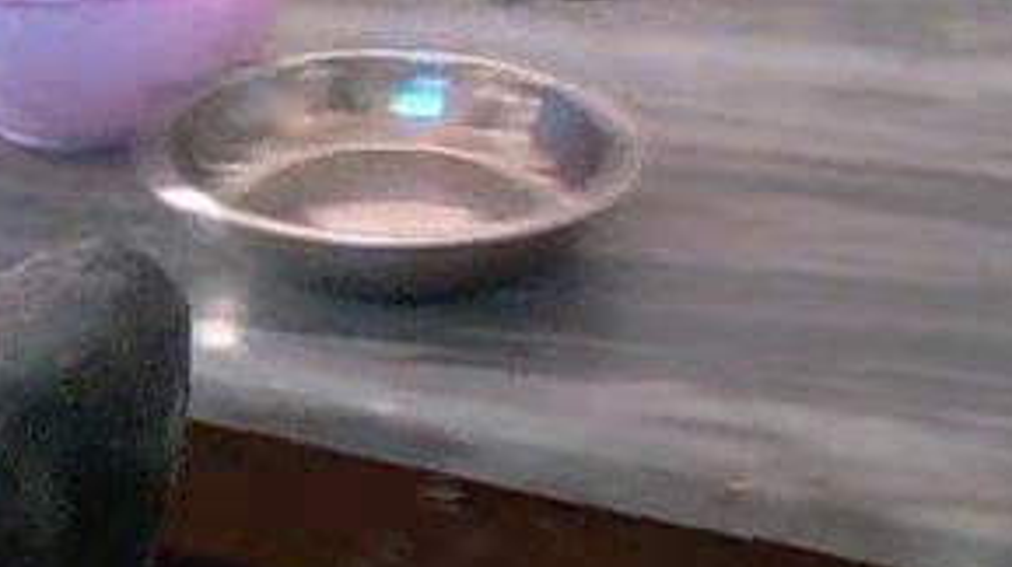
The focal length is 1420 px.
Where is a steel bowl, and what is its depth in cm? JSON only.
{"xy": [397, 152], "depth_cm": 41.7}
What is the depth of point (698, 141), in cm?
44.3
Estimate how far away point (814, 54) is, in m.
0.529
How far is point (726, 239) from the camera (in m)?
0.389
